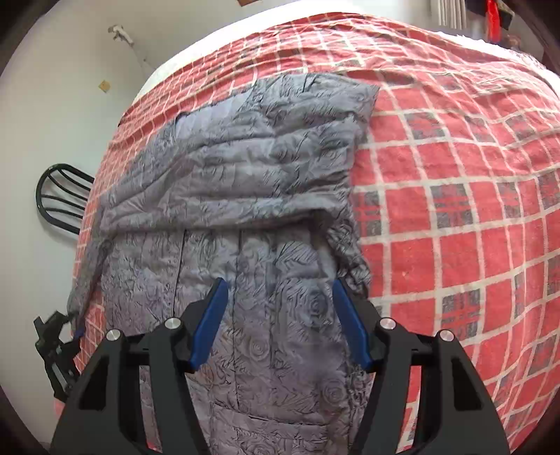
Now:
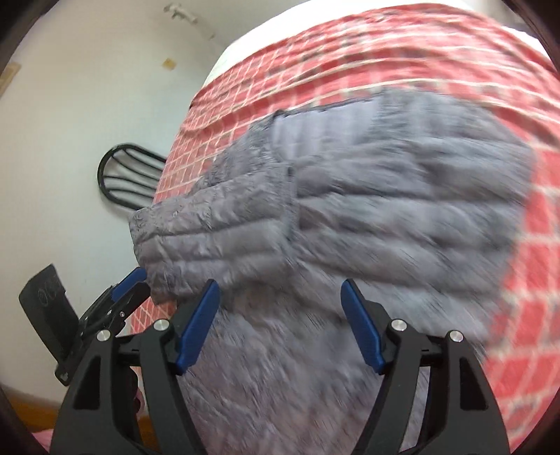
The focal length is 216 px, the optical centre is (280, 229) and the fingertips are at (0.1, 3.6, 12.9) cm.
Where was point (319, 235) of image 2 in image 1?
[191, 173]
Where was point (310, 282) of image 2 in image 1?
[189, 210]
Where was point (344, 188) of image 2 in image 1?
[211, 142]
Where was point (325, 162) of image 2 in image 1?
[203, 132]
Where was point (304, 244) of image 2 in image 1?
[182, 183]
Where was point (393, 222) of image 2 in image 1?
[241, 152]
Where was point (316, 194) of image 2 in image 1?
[192, 150]
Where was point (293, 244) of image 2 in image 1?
[175, 187]
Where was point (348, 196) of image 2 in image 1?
[213, 145]
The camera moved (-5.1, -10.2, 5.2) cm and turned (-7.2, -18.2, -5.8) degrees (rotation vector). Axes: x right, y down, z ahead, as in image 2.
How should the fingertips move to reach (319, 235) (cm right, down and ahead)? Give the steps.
Match in image 1: (191, 173)
Lens distortion: small
Without the rotation = (191, 173) rotated by (7.2, 18.2, 5.8) degrees = (269, 143)
Shift in y = 143 - 235 = -92 px
Pixels from centre = 143 - 229 = -86 px
Depth = (focal length * move down - pixels from centre * move ahead) / shift = (216 * (-10.2) - (-86) * 5.2) / (-92) = (-2203.2 - (-447.2)) / (-92) = -1756 / (-92) = 19.1 cm
Right of the camera = (x - centre x) * depth / focal length = (319 - 280) * 19.1 / 216 = 3.4 cm
Down from the camera = (y - centre y) * depth / focal length = (235 - 229) * 19.1 / 216 = 0.5 cm
From the fingertips = (right, down, depth) - fingertips = (3.4, 0.5, 19.1) - (0.1, 3.6, 12.9) = (3.3, -3.1, 6.2) cm
Between the fingers? no
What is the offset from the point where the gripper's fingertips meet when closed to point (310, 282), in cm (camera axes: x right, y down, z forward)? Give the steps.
Match in image 1: (189, 210)
Lens distortion: small
Without the rotation = (189, 210) rotated by (7.2, 18.2, 5.8) degrees = (265, 179)
Shift in y = 179 - 282 = -103 px
Pixels from centre = 179 - 229 = -50 px
Depth = (focal length * move down - pixels from centre * move ahead) / shift = (216 * (-10.2) - (-50) * 5.2) / (-103) = (-2203.2 - (-260)) / (-103) = -1943.2 / (-103) = 18.9 cm
Right of the camera: about 2.8 cm
Down from the camera: about 4.8 cm
From the fingertips = (right, down, depth) - fingertips = (2.8, 4.8, 18.9) - (0.1, 3.6, 12.9) = (2.7, 1.2, 6.0) cm
Between the fingers? no
